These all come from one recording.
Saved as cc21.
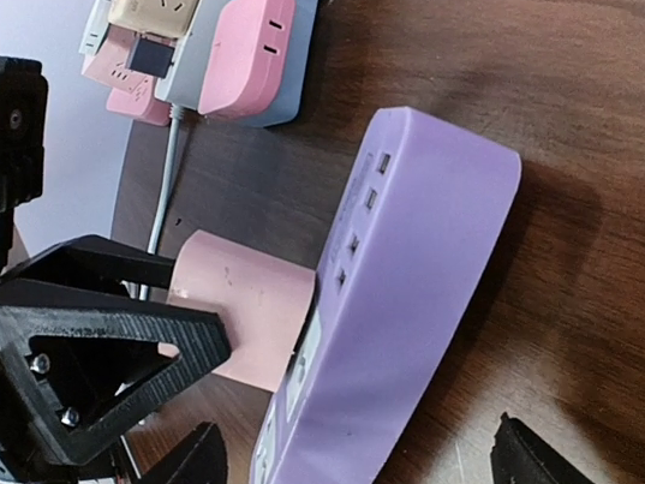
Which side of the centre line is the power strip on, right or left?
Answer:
right
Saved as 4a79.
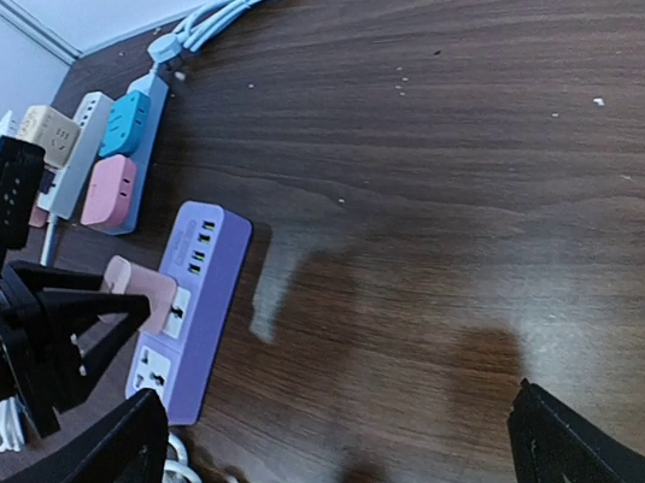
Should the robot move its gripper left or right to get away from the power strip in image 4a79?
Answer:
right
